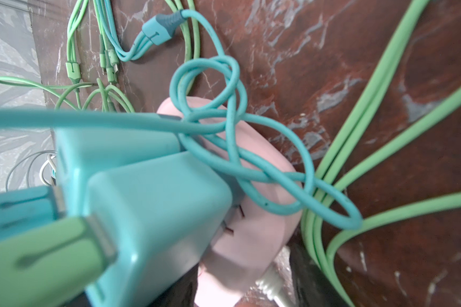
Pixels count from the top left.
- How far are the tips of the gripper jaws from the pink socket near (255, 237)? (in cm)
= 2.2
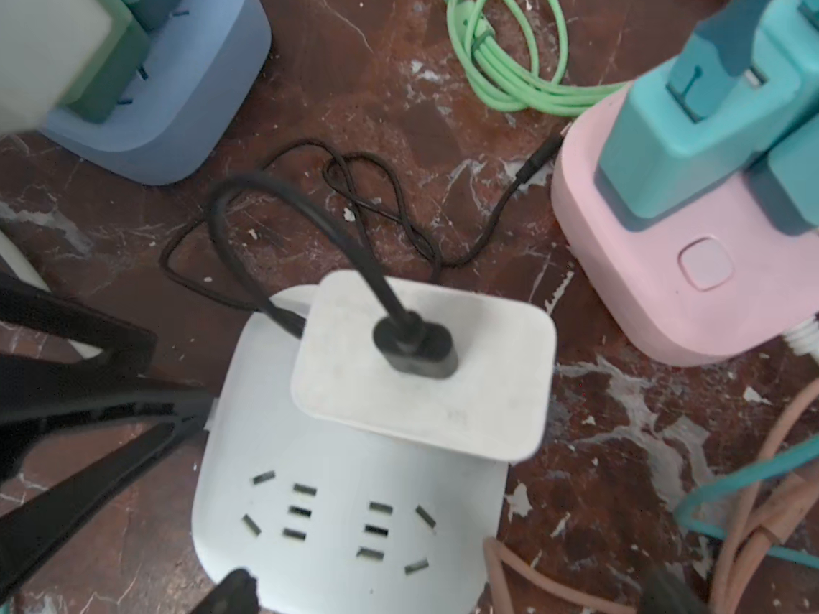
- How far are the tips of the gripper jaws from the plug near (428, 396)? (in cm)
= 3.5
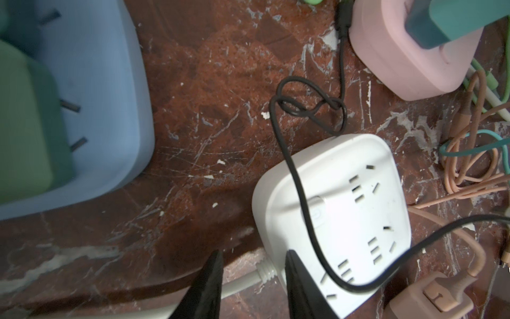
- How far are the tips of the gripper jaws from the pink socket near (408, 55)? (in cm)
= 15.6
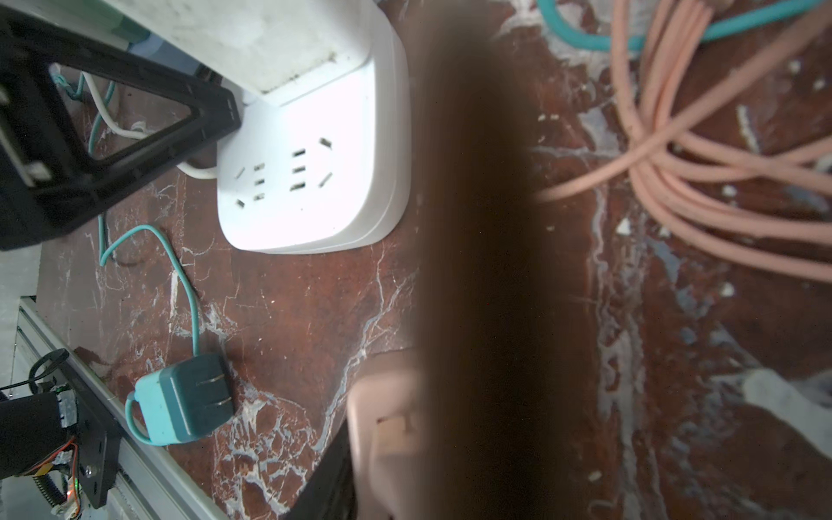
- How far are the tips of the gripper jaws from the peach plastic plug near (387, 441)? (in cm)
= 3.3
